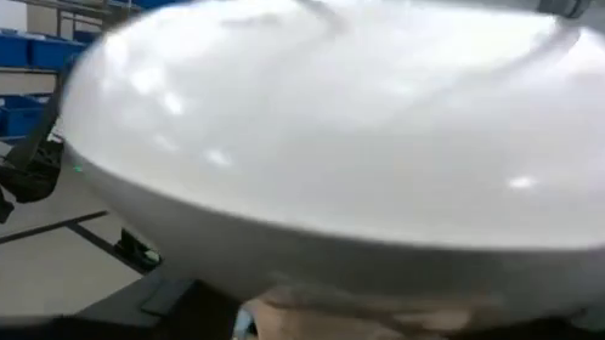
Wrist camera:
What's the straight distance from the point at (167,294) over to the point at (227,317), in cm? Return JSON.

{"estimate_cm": 2.4}

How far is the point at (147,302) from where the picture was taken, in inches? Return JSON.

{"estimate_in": 2.4}

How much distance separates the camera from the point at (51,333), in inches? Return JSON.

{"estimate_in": 1.3}

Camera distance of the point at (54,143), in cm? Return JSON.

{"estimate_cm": 54.4}

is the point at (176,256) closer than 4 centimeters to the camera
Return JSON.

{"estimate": false}

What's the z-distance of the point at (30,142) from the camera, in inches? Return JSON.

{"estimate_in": 21.0}

